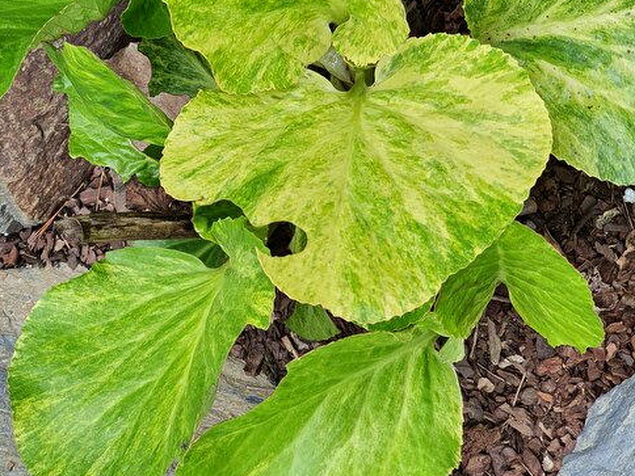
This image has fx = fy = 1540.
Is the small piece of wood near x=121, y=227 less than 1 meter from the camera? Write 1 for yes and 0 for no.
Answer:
1
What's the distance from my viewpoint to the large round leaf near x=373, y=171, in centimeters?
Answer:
Somewhere near 66.2 centimeters.
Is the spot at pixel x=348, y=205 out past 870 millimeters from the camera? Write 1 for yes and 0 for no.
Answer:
0
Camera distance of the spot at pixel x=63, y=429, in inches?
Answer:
I'd say 27.7 inches.
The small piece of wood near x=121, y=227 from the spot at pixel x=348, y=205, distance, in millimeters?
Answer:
It's about 135 millimeters.
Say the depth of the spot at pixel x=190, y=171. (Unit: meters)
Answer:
Close to 0.678 meters.
